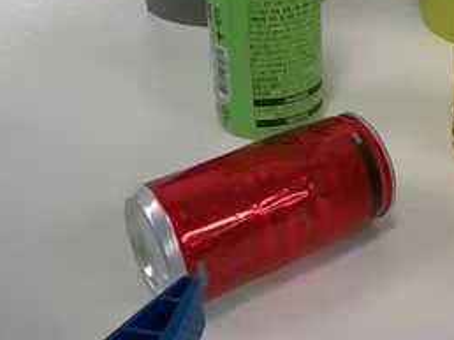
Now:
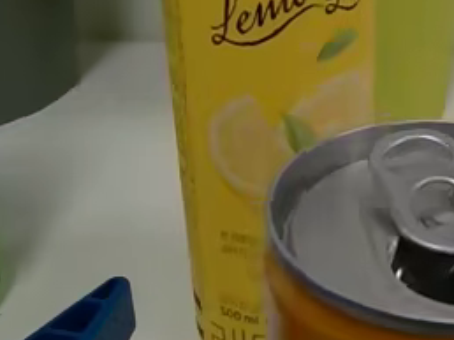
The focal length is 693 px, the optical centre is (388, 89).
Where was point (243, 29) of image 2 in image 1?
out of view
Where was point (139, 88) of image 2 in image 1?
[373, 4]
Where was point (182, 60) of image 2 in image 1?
out of view
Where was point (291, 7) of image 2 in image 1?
out of view
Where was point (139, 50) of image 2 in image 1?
out of view
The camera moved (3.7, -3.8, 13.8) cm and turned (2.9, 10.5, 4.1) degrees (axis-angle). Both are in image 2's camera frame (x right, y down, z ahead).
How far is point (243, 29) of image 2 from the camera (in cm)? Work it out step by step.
Same point in image 1: out of view, so can't triangulate
Depth: about 18.0 cm
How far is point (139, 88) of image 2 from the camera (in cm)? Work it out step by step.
Same point in image 1: (373, 4)
Lens distortion: small
Corrected for the turn = (373, 4) rotated by (-2.9, -10.5, -4.1) degrees = (240, 44)
Disparity in x = 240 - 139 = 101 px
Pixels from centre = 240 - 388 = -148 px
Depth = (focal length * move right - pixels from centre * move ahead) / disparity = (693 * 3.7 - (-148) * 13.8) / 101 = (2564.1 - (-2042.4)) / 101 = 4606.5 / 101 = 45.6 cm
